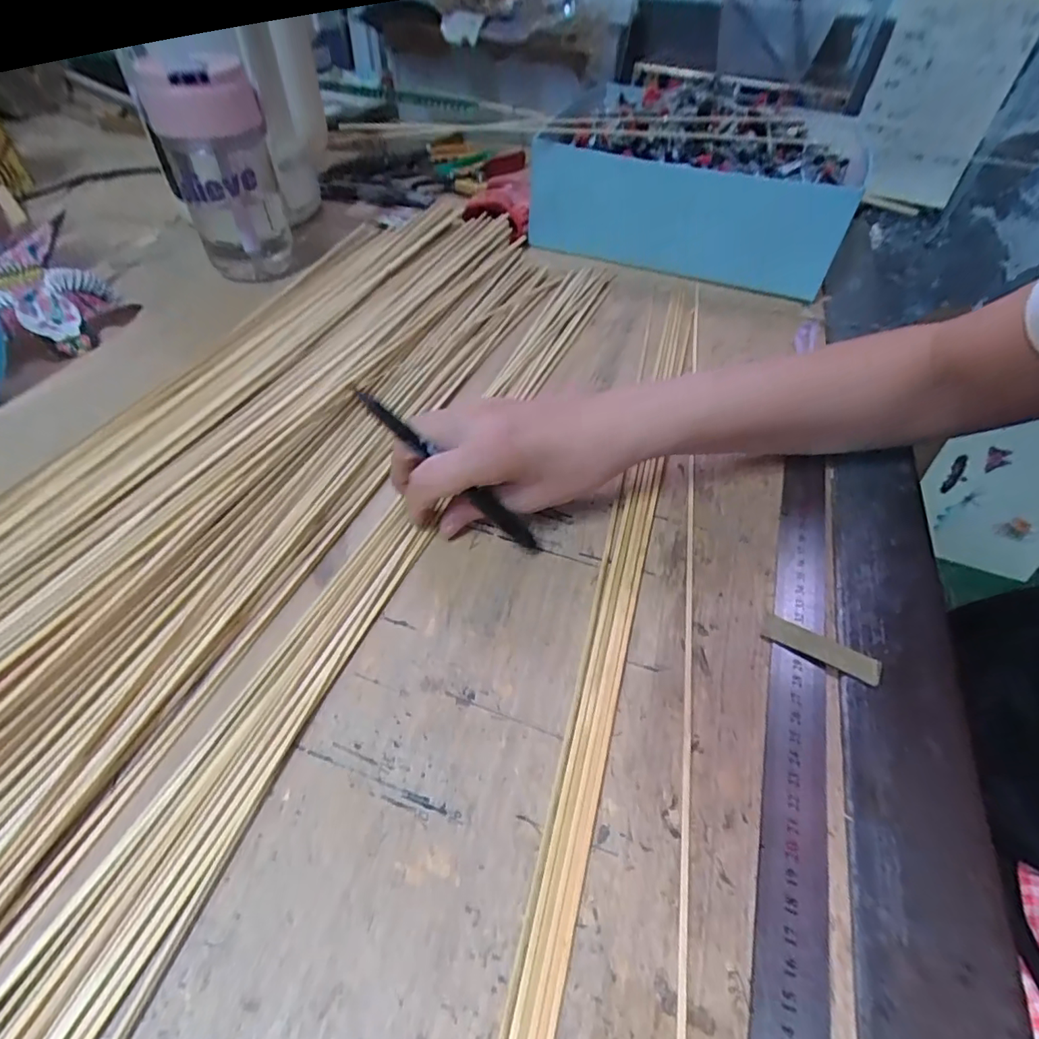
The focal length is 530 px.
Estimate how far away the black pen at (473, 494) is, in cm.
29.7
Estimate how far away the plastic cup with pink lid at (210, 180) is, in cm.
46.3
